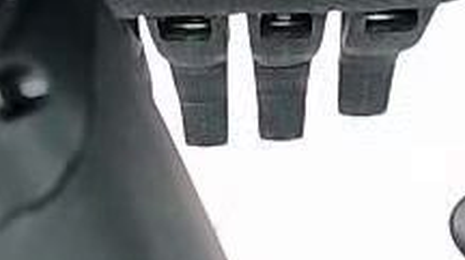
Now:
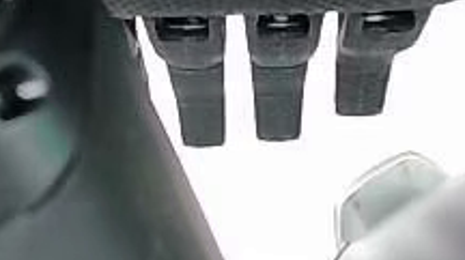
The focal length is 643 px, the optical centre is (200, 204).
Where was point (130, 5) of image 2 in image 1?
on the gripper
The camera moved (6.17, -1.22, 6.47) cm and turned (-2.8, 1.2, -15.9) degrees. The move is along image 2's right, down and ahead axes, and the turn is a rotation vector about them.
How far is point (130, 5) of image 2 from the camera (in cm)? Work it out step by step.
Same point in image 1: it moves with the camera, so can't triangulate
Estimated depth ≈ 8.4 cm
